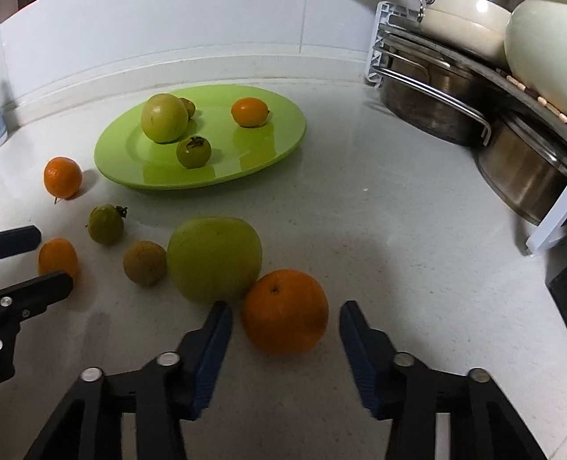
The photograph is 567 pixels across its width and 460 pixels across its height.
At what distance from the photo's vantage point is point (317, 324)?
0.114m

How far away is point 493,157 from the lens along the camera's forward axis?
0.797 ft

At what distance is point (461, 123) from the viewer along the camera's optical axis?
28.8 cm

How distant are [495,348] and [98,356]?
24.9 cm

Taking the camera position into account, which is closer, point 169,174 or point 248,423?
point 248,423

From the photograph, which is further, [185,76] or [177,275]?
[185,76]

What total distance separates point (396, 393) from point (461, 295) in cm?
13.1

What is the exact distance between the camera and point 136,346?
0.409ft

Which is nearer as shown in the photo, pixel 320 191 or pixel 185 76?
pixel 320 191

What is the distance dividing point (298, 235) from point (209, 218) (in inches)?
2.86

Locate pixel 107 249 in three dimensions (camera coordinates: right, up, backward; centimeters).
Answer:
(-12.6, -1.3, -16.5)

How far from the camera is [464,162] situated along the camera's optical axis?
0.285 meters

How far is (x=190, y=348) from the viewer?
0.267 ft

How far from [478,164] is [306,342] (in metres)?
0.325

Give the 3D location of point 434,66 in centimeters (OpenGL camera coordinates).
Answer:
(18.7, 20.4, -25.6)

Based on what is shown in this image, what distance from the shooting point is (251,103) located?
10.07 inches

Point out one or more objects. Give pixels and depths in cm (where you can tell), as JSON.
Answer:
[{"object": "big green apple", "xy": [214, 259], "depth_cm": 11.8}, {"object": "pot rack", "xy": [545, 112]}, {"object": "bigger orange", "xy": [284, 311], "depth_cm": 11.2}]

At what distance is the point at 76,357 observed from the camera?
11.2cm
